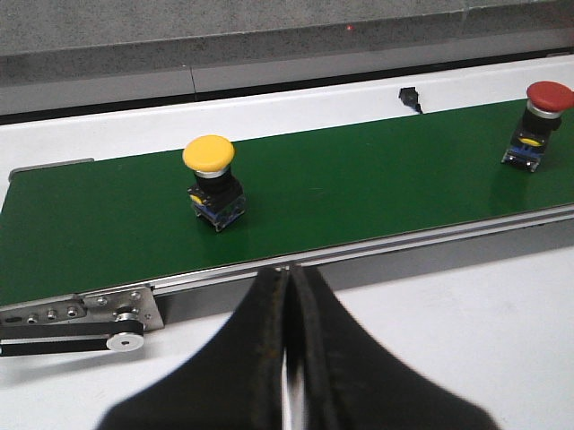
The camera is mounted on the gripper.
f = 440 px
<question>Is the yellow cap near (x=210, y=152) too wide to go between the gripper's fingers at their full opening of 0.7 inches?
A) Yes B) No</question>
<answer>A) Yes</answer>
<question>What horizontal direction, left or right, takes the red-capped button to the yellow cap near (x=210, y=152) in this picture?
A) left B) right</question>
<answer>A) left</answer>
